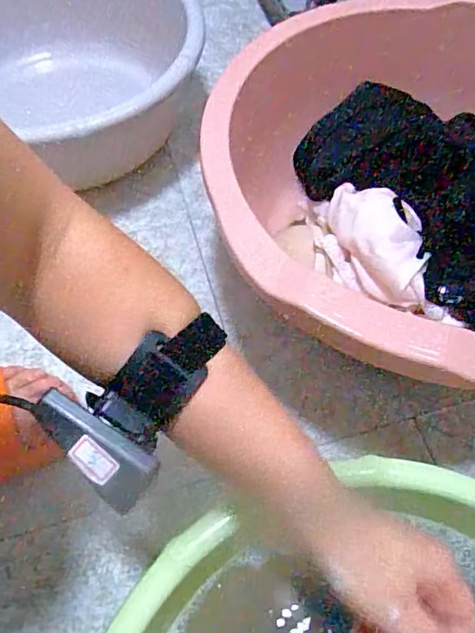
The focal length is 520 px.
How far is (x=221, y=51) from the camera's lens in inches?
30.14

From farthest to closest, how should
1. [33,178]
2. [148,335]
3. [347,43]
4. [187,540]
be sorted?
[347,43] > [187,540] > [148,335] > [33,178]

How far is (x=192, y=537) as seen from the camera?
1.058 ft

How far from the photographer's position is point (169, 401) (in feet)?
0.852

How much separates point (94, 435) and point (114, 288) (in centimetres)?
7.5

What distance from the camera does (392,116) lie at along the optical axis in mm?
577

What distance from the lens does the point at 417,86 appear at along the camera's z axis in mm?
586

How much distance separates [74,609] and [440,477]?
0.305 m

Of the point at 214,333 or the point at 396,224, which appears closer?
the point at 214,333

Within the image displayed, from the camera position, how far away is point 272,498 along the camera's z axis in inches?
10.05

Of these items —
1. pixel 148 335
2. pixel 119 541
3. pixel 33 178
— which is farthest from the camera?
pixel 119 541

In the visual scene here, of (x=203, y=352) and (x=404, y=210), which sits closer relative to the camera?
(x=203, y=352)

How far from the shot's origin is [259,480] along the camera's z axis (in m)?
0.257

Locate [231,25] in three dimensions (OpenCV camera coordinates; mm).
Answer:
(-8, -431, 779)

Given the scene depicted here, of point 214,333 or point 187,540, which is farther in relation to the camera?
point 187,540

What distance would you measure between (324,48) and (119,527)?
0.510 metres

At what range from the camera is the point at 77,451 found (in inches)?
10.21

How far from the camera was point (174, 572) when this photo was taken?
0.316 m

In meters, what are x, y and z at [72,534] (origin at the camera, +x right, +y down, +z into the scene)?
(-0.139, 0.185, 0.446)

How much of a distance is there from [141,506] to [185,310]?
258 mm

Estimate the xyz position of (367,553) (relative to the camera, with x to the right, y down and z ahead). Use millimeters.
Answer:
(63, 115, 247)

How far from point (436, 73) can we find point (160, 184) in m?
0.349

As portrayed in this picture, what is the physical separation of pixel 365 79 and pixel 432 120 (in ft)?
0.300
